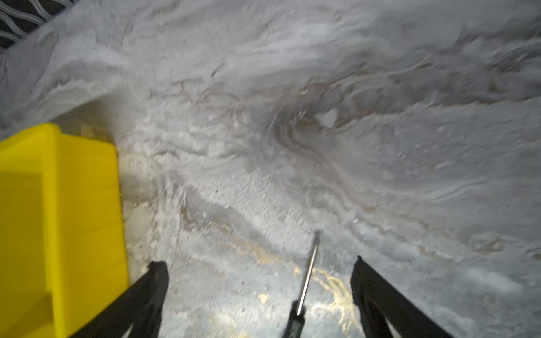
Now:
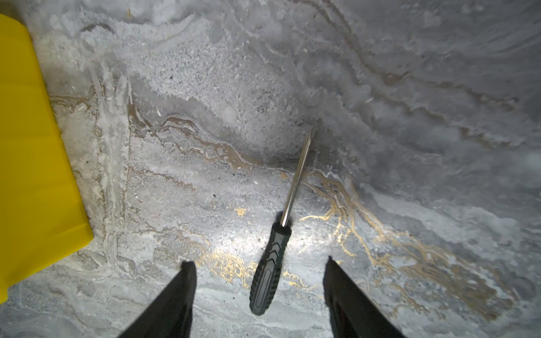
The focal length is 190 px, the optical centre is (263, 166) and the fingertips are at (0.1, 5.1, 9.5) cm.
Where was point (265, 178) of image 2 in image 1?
[283, 271]
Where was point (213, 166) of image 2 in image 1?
[243, 259]
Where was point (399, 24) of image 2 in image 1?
[369, 176]
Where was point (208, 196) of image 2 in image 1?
[237, 282]
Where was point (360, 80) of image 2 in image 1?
[348, 207]
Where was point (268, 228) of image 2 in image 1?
[286, 315]
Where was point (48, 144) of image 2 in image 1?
[115, 232]
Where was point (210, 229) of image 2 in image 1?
[237, 312]
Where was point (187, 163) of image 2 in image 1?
[223, 254]
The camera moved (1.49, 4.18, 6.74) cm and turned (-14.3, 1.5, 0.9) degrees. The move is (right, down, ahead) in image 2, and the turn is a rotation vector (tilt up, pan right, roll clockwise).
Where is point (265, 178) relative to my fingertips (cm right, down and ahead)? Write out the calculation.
Same point in image 1: (283, 271)
Lens distortion: small, but non-square pixels can throw off triangulation
Depth by eye ≈ 15.1 cm
Right of the camera = (x - centre x) × depth / focal length = (265 - 263) × 15.1 / 190 = 0.2 cm
Down from the camera = (y - centre y) × depth / focal length = (178 - 166) × 15.1 / 190 = 1.0 cm
From the fingertips = (right, down, depth) - fingertips = (0.2, 1.0, 15.1) - (0.1, 5.1, 9.5) = (0.1, -4.1, 5.6) cm
Would closing now pinch that exact spot? no
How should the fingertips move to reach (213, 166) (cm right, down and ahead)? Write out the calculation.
Same point in image 1: (243, 259)
Lens distortion: small, but non-square pixels can throw off triangulation
Depth by eye ≈ 16.1 cm
Right of the camera = (x - centre x) × depth / focal length = (213 - 263) × 16.1 / 190 = -4.2 cm
Down from the camera = (y - centre y) × depth / focal length = (166 - 166) × 16.1 / 190 = 0.0 cm
From the fingertips = (right, down, depth) - fingertips = (-4.2, 0.0, 16.1) - (0.1, 5.1, 9.5) = (-4.3, -5.1, 6.6) cm
Would closing now pinch that exact spot? no
